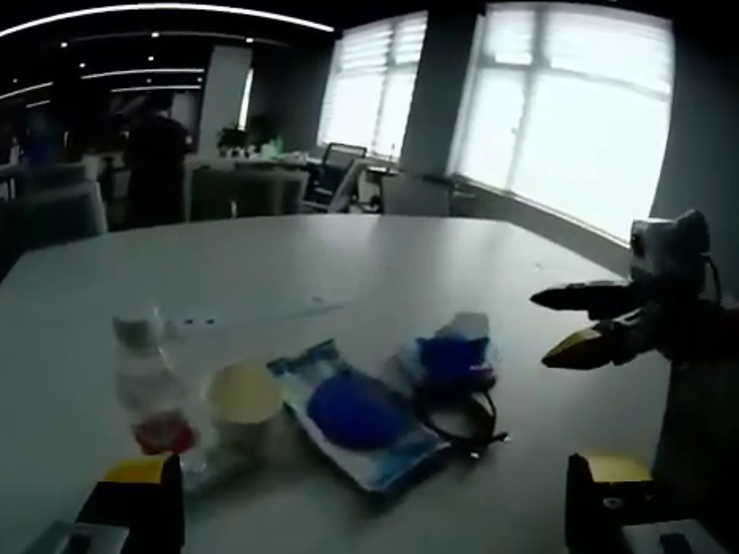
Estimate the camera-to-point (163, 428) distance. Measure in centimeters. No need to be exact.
Roughly 19 centimetres.
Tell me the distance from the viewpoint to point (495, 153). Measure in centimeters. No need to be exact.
Roughly 269 centimetres.
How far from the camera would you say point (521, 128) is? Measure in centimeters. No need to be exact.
Roughly 240 centimetres.
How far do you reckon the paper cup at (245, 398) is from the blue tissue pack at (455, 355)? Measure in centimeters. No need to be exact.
Roughly 29 centimetres.
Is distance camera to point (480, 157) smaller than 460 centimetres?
Yes.
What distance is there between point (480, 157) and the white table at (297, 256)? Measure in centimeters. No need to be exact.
Roughly 259 centimetres.
